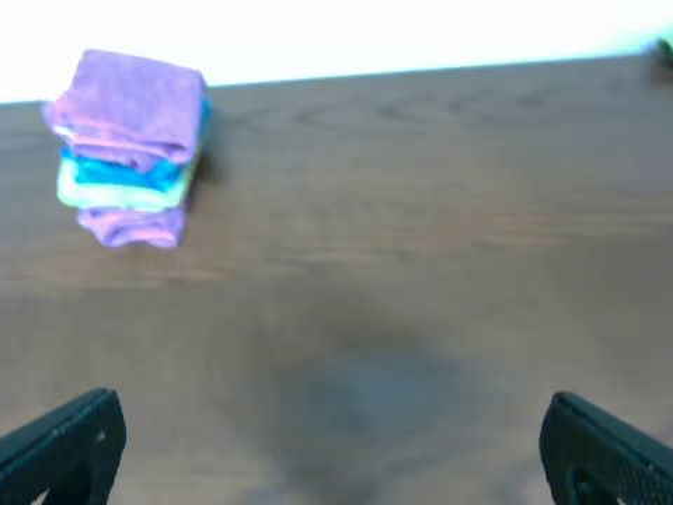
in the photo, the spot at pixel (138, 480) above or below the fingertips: Below.
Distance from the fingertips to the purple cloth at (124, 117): 39.1 centimetres.
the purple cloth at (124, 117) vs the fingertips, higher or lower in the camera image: Higher.
